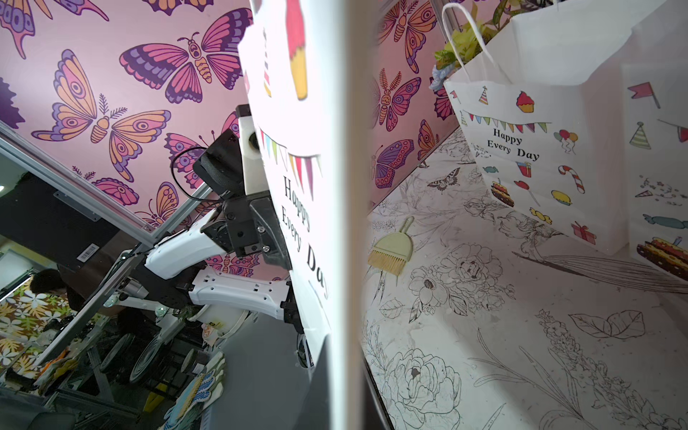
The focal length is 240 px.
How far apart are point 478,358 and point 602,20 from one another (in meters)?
0.441

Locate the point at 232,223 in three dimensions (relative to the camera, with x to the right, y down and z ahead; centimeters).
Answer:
(-11.2, 1.3, 25.8)

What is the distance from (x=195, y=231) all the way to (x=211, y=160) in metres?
0.137

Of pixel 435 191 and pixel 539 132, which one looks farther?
pixel 435 191

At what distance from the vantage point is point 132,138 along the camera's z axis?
0.607m

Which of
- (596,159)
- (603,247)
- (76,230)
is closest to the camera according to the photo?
(596,159)

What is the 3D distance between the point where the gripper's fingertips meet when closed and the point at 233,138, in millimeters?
268

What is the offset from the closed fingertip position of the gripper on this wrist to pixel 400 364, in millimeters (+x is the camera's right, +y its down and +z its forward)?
(112, 207, 340)

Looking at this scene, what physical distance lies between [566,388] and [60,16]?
3.465ft

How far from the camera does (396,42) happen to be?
704 millimetres

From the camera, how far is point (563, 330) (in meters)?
0.326

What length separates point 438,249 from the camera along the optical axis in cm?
53.1

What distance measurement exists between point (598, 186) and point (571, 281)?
0.490 feet

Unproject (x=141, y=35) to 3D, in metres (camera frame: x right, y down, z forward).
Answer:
(-0.446, -0.372, 0.548)

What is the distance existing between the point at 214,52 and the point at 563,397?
34.18 inches

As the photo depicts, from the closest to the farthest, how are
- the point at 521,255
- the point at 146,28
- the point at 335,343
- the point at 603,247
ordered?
the point at 335,343 < the point at 603,247 < the point at 521,255 < the point at 146,28

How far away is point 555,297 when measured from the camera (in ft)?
1.158

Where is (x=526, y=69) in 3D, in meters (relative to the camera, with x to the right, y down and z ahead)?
(0.312, -0.217, 0.398)

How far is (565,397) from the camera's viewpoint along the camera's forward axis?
289 millimetres

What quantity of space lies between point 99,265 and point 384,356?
2.789ft

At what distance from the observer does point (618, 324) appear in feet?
0.979

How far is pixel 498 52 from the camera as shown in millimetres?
384

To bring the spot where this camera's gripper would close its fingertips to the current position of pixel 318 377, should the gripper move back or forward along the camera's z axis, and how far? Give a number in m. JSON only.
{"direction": "back", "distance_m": 0.024}

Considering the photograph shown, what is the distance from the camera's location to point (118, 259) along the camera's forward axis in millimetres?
745

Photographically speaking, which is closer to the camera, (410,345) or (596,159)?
(596,159)

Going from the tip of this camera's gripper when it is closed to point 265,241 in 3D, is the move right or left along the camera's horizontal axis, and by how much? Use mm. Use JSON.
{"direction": "left", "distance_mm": 74}

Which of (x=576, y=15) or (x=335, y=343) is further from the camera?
(x=576, y=15)
